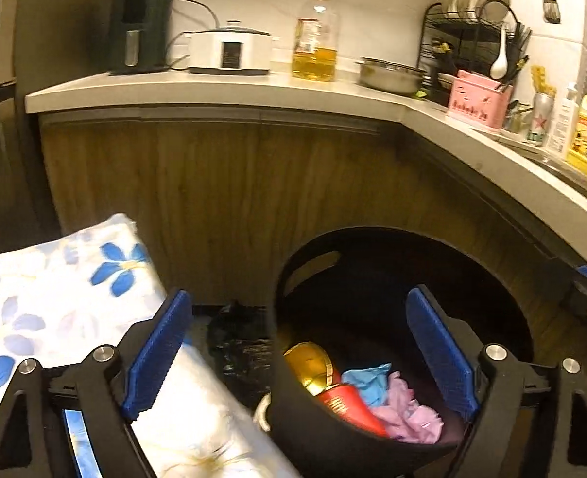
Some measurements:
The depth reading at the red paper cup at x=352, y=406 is 24 centimetres.
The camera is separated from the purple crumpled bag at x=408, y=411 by 29 centimetres.
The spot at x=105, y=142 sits 61 centimetres from the camera.
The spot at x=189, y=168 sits 69 centimetres from the camera.
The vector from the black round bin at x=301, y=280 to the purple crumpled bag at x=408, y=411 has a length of 20 centimetres.
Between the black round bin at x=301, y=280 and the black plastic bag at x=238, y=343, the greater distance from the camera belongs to the black plastic bag.
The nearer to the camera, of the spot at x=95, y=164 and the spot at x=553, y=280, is the spot at x=553, y=280.
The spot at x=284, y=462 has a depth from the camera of 20 centimetres.
